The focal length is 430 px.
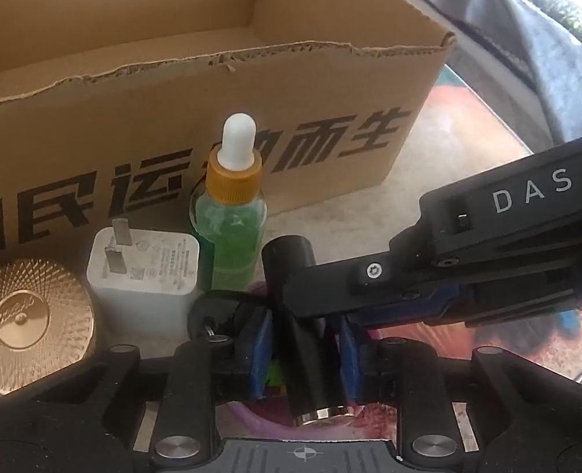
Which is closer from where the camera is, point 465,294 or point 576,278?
point 576,278

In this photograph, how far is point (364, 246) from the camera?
23.8 centimetres

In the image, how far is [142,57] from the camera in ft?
0.988

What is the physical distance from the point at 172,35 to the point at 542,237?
0.330 metres

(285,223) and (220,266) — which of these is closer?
(220,266)

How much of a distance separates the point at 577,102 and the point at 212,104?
0.389 metres

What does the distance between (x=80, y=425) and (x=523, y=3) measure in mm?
552

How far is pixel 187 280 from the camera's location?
15.5 centimetres

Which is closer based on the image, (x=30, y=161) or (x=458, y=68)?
(x=30, y=161)

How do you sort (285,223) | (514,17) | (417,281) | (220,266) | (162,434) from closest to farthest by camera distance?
1. (162,434)
2. (417,281)
3. (220,266)
4. (285,223)
5. (514,17)

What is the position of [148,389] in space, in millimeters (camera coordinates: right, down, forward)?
(-33, 36, 93)

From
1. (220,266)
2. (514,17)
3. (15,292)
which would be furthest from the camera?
(514,17)

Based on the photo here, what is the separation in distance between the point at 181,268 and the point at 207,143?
0.161ft

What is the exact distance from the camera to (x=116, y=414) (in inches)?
2.98

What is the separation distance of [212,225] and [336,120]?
0.245ft

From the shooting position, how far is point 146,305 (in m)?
0.158

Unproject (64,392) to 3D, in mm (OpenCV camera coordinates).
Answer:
(-47, 33, 78)

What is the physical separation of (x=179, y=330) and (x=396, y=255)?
10.8 cm

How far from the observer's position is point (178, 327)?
177 mm

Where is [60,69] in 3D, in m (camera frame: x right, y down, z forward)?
(-0.176, -0.123, 0.277)

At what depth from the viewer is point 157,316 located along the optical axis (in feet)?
0.545

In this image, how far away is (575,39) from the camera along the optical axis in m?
0.379

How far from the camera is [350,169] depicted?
23.5cm
